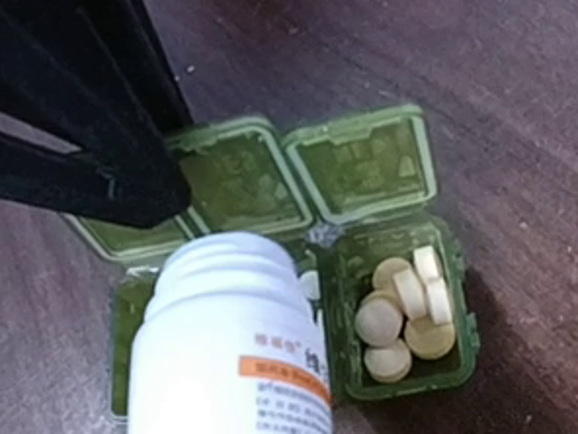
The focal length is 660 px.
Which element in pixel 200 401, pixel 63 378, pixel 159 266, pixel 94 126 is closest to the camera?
pixel 200 401

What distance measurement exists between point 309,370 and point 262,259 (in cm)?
2.2

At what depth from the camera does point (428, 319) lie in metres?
0.151

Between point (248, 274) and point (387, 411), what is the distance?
71mm

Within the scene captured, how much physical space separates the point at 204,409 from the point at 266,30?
0.163 meters

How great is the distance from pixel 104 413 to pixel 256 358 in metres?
0.102

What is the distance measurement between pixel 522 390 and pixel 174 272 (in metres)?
0.090

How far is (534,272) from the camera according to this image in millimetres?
160

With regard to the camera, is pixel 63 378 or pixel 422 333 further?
pixel 63 378

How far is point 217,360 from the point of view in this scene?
0.092 meters

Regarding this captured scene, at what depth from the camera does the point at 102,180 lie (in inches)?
4.90

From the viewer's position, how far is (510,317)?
0.157 m

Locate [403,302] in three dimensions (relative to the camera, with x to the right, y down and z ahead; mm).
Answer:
(26, 20, 152)

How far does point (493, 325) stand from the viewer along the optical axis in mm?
158

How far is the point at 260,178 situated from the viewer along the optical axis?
0.139m

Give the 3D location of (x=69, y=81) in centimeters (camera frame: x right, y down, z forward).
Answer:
(-3.4, -2.1, 9.8)

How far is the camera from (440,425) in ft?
0.497

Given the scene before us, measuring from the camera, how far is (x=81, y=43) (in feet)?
0.334

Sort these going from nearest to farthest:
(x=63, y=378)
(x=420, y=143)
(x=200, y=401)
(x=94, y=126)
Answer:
(x=200, y=401) → (x=94, y=126) → (x=420, y=143) → (x=63, y=378)

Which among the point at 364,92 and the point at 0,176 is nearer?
the point at 0,176

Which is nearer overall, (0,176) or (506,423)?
(0,176)

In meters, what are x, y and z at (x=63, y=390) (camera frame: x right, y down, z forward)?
(-0.065, 0.052, 0.184)

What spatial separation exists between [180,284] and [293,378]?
0.084 feet
